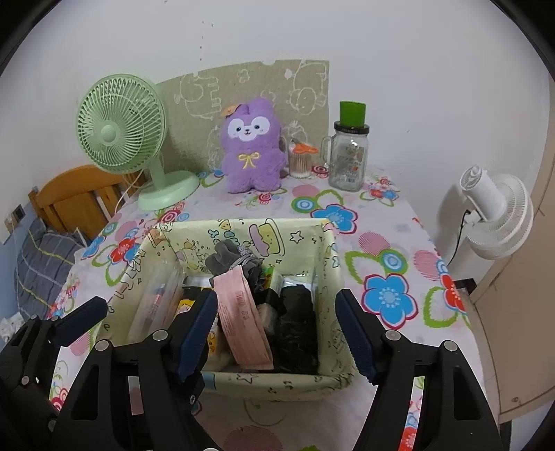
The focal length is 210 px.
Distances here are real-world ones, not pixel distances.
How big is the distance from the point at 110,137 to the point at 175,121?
24.1cm

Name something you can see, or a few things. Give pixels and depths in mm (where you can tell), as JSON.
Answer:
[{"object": "grey gloves", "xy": [230, 262], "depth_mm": 192}, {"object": "flowered tablecloth", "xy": [388, 264], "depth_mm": 278}, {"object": "glass jar", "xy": [348, 160]}, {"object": "purple plush", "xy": [251, 146], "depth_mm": 404}, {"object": "fabric basket", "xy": [277, 382], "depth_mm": 101}, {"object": "pink packet", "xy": [244, 323], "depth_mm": 166}]

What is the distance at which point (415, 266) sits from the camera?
0.879 ft

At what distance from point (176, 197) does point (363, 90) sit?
51.6 cm

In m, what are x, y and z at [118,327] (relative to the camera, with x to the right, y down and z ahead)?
(-0.138, 0.078, 0.138)

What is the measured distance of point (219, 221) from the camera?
0.212 m

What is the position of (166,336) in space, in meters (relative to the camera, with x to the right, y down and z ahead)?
(-0.044, 0.040, 0.071)

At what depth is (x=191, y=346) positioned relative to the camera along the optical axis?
7.5cm

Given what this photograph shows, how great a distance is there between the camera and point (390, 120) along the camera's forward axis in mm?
436

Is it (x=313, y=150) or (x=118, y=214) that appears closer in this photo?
(x=313, y=150)

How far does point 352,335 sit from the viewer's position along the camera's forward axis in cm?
8.5

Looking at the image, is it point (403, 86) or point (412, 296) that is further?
point (403, 86)

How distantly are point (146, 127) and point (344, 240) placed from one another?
1.289 feet

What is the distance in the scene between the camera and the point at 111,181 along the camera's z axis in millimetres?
545

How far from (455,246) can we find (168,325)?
758mm

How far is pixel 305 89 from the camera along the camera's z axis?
0.412 m

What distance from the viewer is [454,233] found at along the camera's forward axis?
0.653 m

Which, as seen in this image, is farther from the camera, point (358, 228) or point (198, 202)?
point (198, 202)
